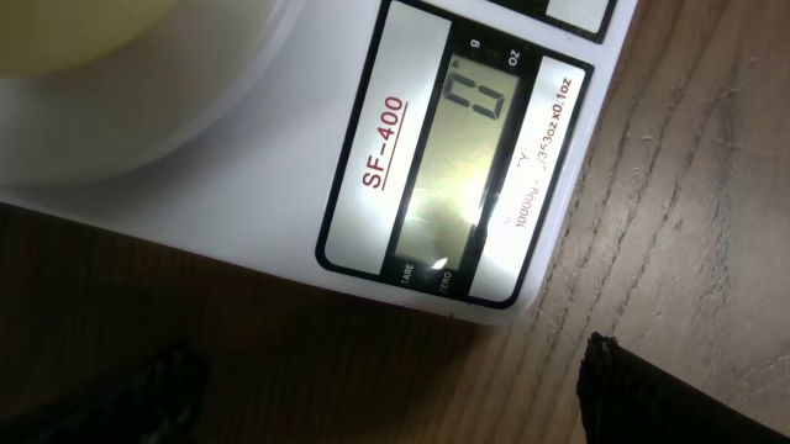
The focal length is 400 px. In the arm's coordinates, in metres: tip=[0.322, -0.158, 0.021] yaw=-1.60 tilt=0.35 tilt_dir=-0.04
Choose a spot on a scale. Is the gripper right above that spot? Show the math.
Scale: at (374, 184)
Going straight down, the gripper lands at: (394, 319)
Offset right in the picture ≈ -0.005 m
Offset up in the picture ≈ 0.042 m
Picture right, in the arm's axes = (cos(yaw), sin(yaw)) = (cos(-1.60), sin(-1.60)) = (-0.029, -1.000)
Picture up, in the arm's axes = (-sin(yaw), cos(yaw)) = (1.000, -0.029)
Move = offset right × picture right + offset up × picture up = -0.005 × (-0.029, -1.000) + 0.042 × (1.000, -0.029) = (0.042, 0.004) m
Goal = tip + move = (0.322, -0.158) + (0.042, 0.004) = (0.364, -0.154) m
Distance to move = √(0.042² + 0.004²) = 0.042 m
Lined up (within 0.02 m)? 0.042 ≥ 0.02, so no
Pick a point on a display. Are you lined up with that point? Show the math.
Display: at (478, 90)
Going straight down, the gripper lands at: (394, 319)
Offset right in the picture ≈ 0.020 m
Offset up in the picture ≈ 0.066 m
Picture right, in the arm's axes = (cos(yaw), sin(yaw)) = (cos(-1.60), sin(-1.60)) = (-0.029, -1.000)
Picture up, in the arm's axes = (-sin(yaw), cos(yaw)) = (1.000, -0.029)
Move = offset right × picture right + offset up × picture up = 0.020 × (-0.029, -1.000) + 0.066 × (1.000, -0.029) = (0.065, -0.022) m
Goal = tip + move = (0.322, -0.158) + (0.065, -0.022) = (0.387, -0.180) m
Distance to move = √(0.065² + (-0.022)²) = 0.069 m
Lined up (within 0.02 m)? 0.069 ≥ 0.02, so no
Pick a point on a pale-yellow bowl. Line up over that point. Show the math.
Pale-yellow bowl: at (58, 32)
Going straight down, the gripper lands at: (394, 319)
Offset right in the picture ≈ -0.064 m
Offset up in the picture ≈ 0.070 m
Picture right, in the arm's axes = (cos(yaw), sin(yaw)) = (cos(-1.60), sin(-1.60)) = (-0.029, -1.000)
Picture up, in the arm's axes = (-sin(yaw), cos(yaw)) = (1.000, -0.029)
Move = offset right × picture right + offset up × picture up = -0.064 × (-0.029, -1.000) + 0.070 × (1.000, -0.029) = (0.072, 0.062) m
Goal = tip + move = (0.322, -0.158) + (0.072, 0.062) = (0.394, -0.096) m
Distance to move = √(0.072² + 0.062²) = 0.095 m
Already lined up (within 0.02 m)? 0.095 ≥ 0.02, so no
